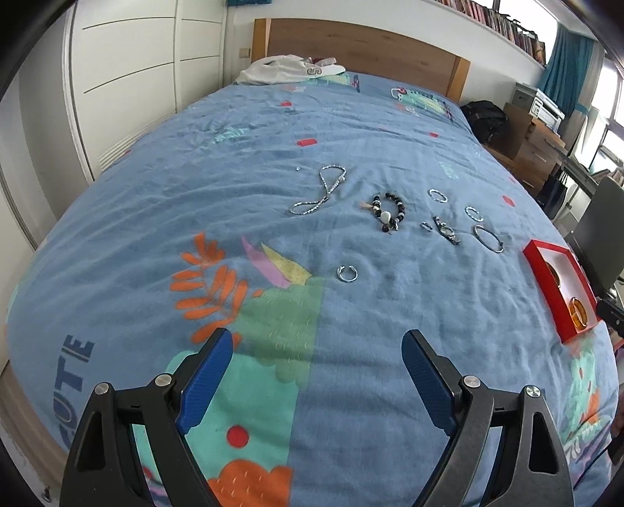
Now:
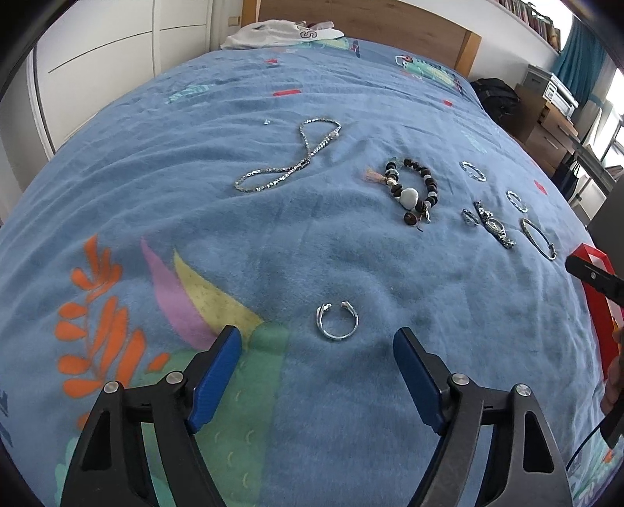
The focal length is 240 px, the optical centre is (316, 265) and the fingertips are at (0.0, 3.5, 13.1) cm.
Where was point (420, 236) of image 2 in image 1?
[390, 237]
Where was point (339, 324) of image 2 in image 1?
[348, 275]
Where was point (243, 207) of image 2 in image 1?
[298, 222]
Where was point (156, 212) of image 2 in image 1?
[245, 223]
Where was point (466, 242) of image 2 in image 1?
[421, 240]
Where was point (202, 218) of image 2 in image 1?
[276, 227]
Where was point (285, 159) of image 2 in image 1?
[314, 196]
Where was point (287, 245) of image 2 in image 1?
[322, 241]
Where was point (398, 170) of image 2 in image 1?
[380, 201]
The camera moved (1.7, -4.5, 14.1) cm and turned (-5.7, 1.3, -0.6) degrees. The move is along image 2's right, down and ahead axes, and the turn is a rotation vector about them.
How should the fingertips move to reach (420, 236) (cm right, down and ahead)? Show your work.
Match in image 1: (390, 237)
Lens distortion: too large to triangulate
Depth by eye ≈ 16.0 cm
Right of the camera ≈ 7.4 cm
Down from the camera ≈ -2.1 cm
Offset = (right, down, depth) - fingertips = (7.4, -2.1, 16.0) - (0.0, 3.5, 13.1) = (7.4, -5.6, 2.9) cm
Would the fingertips close on that exact spot? no
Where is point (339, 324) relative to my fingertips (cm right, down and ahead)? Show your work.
Match in image 1: (348, 275)
Lens distortion: small
Without the rotation = (348, 275) rotated by (5.7, -1.3, 0.6) degrees = (343, 251)
Shift in y = 251 - 324 = -73 px
Pixels from centre = 251 - 265 = -14 px
Depth = (focal length × move down - pixels from centre × move ahead) / shift = (240 × (-4.5) - (-14) × 14.1) / (-73) = (-1080 - (-197.4)) / (-73) = -882.6 / (-73) = 12.1 cm
Right of the camera = (x - centre x) × depth / focal length = (339 - 316) × 12.1 / 240 = 1.2 cm
Down from the camera = (y - centre y) × depth / focal length = (324 - 265) × 12.1 / 240 = 3.0 cm
Offset = (right, down, depth) - fingertips = (1.2, 3.0, 12.1) - (0.0, 3.5, 13.1) = (1.2, -0.5, -1.0) cm
Would the fingertips close on that exact spot? yes
